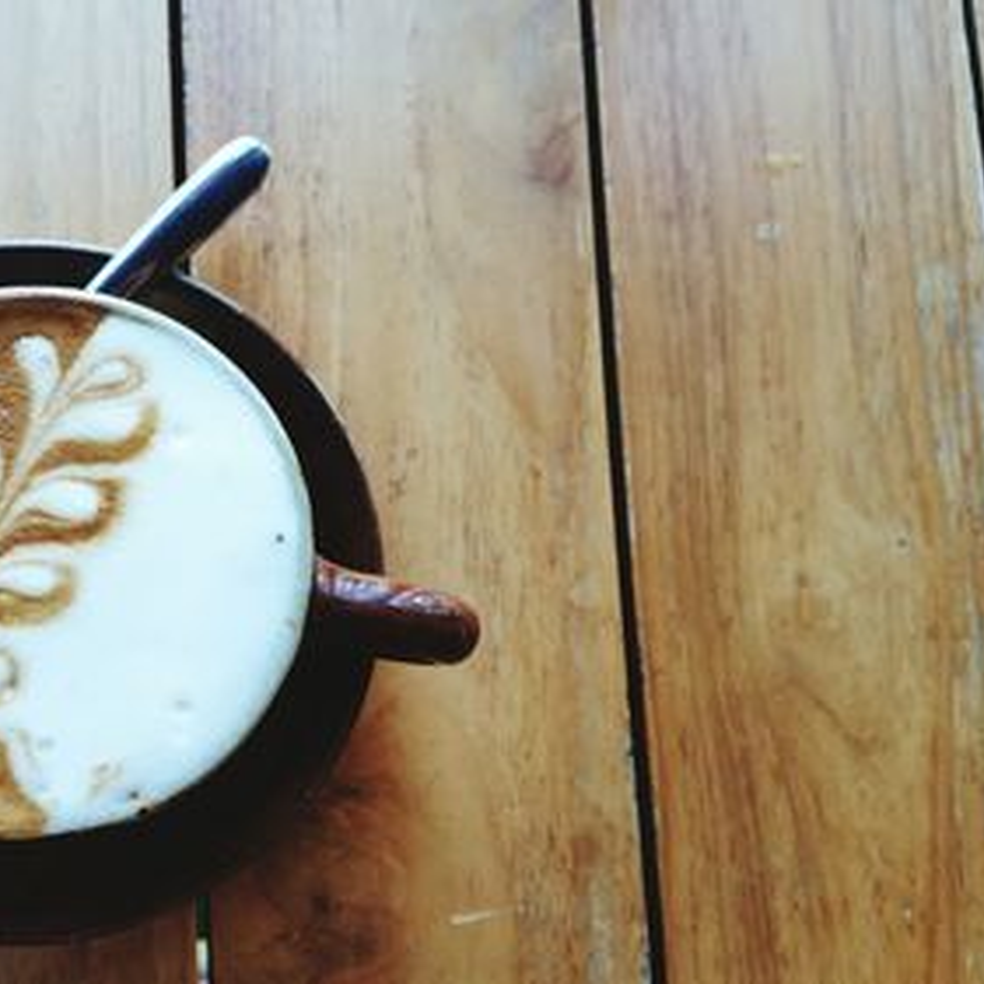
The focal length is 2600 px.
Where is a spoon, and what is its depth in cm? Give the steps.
Location: (187, 218)
Edge pixels: (92, 292), (264, 145)
Span in the image = √((264 − 92)² + (292 − 145)²) = 226 px
Real span ≈ 4.3 cm
Distance from the camera = focal length × real span ÷ span in the image = 2600 × 4.3 ÷ 226 = 49.5 cm
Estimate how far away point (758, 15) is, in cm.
54.6
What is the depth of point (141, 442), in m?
0.461
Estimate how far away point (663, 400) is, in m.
0.531
